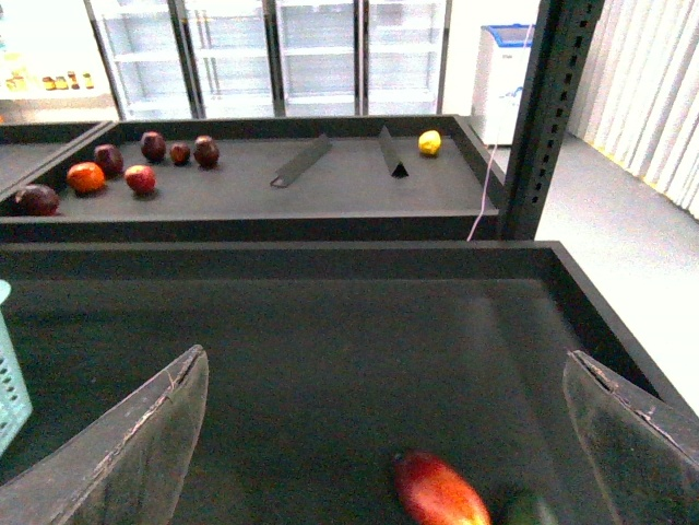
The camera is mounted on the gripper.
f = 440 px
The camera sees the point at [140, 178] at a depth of 1.13 meters.
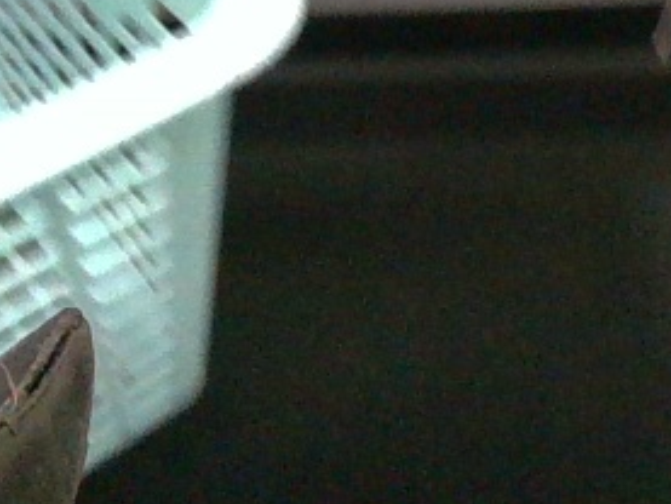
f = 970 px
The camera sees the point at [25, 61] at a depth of 0.41 meters.
